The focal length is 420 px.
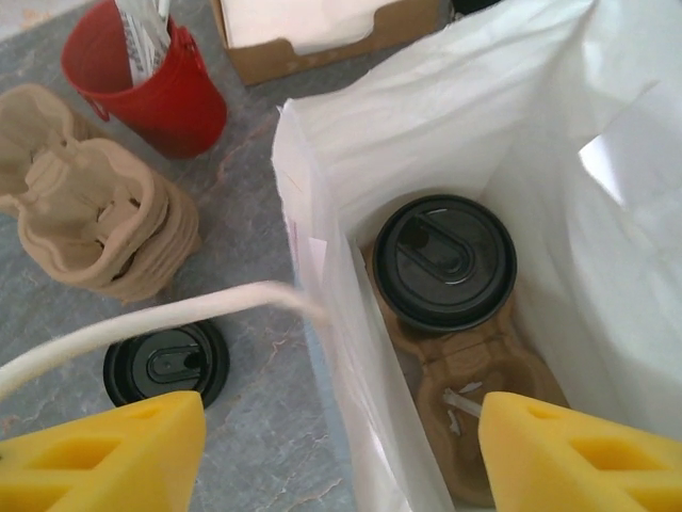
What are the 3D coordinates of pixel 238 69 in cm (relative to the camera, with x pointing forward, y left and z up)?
(41.6, 9.7, 18.7)

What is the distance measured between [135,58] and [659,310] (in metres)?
0.418

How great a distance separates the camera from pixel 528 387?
12.39 inches

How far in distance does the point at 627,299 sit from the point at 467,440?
0.628ft

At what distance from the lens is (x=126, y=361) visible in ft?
1.129

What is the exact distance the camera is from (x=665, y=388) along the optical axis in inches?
7.13

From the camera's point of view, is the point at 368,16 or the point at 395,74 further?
the point at 368,16

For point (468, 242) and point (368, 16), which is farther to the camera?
point (368, 16)

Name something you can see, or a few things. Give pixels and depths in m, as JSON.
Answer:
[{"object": "takeout coffee", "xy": [445, 261], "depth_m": 0.257}, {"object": "brown cardboard carrier", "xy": [485, 368], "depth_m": 0.323}, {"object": "open white paper bag", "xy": [352, 160], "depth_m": 0.187}]

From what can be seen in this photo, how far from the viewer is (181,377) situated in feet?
1.138

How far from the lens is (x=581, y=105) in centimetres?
16.0

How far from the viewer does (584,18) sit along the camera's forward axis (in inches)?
5.54

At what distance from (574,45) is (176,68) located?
29.5 centimetres

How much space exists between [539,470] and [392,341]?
10.54 inches

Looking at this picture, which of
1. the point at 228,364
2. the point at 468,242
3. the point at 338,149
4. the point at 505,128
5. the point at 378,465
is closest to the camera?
the point at 378,465

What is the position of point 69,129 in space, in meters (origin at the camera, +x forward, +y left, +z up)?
(0.337, 0.216, 0.103)

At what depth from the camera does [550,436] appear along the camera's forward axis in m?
0.070

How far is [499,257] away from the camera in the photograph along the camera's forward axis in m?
0.252
